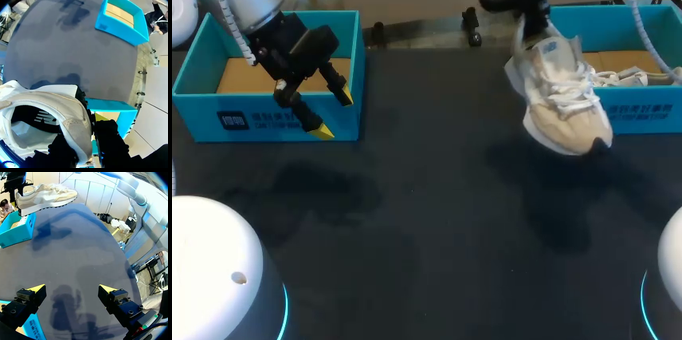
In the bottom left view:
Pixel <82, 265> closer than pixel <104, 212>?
Yes.
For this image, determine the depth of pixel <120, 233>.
Roughly 2.165 metres from the viewpoint.
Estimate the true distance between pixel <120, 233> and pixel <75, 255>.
2.297 metres
